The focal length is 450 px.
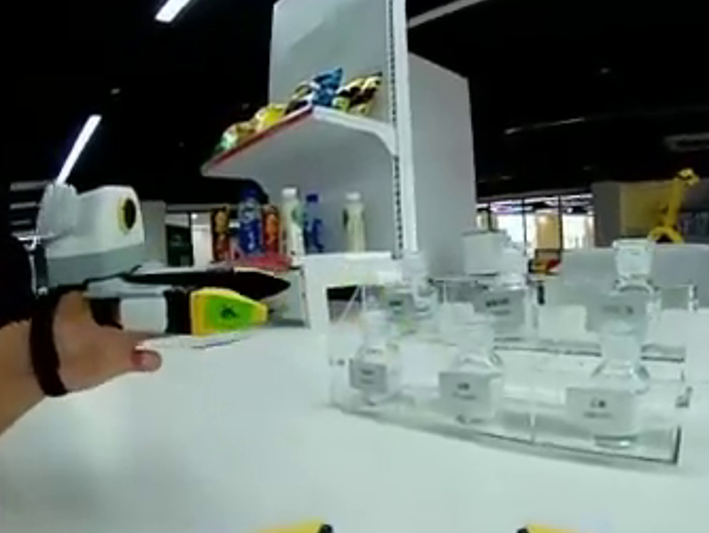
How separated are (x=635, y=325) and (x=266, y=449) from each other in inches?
12.43

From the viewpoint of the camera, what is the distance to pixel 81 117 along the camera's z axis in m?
4.011

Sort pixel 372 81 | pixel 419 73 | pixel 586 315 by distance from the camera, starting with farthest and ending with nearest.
pixel 419 73 > pixel 372 81 > pixel 586 315

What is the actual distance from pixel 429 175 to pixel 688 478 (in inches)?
128.14

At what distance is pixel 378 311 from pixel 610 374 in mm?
234

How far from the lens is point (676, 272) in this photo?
2.996 feet

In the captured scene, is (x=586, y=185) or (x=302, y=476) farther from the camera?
(x=586, y=185)

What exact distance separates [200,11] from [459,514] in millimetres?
3507

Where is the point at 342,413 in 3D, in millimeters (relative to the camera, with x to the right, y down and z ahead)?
(-14, 144, 427)

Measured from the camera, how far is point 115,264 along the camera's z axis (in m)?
0.293

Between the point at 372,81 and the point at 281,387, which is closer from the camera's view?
the point at 281,387

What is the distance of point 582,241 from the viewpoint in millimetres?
4778

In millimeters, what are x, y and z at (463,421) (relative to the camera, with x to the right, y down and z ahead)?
(89, 128, 346)

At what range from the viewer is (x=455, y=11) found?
117.31 inches

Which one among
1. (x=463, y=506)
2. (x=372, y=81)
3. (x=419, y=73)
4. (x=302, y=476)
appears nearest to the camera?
(x=463, y=506)

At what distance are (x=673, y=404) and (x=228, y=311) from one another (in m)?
0.303

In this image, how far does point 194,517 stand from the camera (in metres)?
0.239

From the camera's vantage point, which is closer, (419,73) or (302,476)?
(302,476)

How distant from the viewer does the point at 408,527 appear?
216mm

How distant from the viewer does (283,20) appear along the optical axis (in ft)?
5.595

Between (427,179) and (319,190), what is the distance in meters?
2.007

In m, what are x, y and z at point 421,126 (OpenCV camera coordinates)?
(0.483, -1.082, 3.297)

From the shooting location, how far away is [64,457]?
1.063 ft
